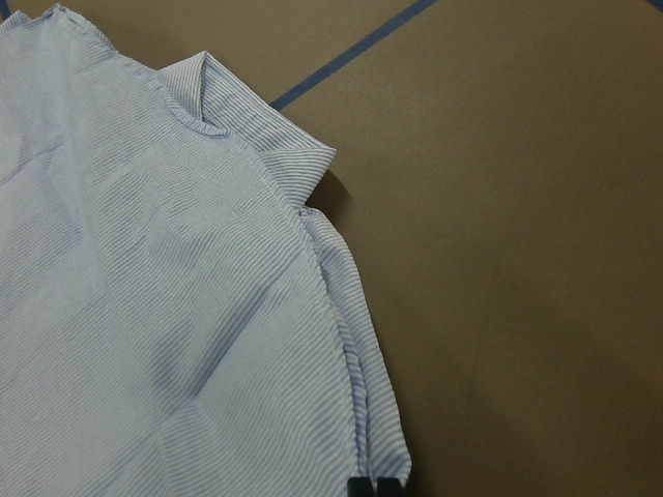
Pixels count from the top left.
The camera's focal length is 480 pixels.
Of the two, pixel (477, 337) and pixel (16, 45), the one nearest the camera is pixel (477, 337).
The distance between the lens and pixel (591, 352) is 24.2 centimeters.
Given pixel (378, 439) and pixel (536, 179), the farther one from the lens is pixel (536, 179).
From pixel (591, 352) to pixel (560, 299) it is 3.0 centimeters.
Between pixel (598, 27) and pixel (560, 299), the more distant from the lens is pixel (598, 27).
